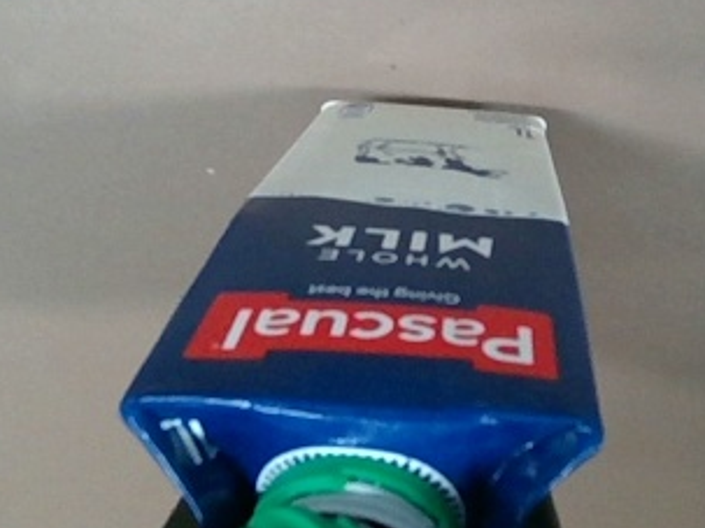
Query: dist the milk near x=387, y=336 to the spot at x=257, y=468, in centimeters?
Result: Approximately 2.7cm.
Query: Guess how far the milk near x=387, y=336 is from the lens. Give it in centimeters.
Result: 14.0cm or so.
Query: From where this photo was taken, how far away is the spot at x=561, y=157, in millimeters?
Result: About 330mm from the camera.
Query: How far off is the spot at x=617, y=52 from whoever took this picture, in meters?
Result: Somewhere near 0.314m.
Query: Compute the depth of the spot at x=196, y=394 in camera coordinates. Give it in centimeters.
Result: Roughly 12.6cm.
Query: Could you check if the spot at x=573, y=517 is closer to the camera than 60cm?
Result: Yes.
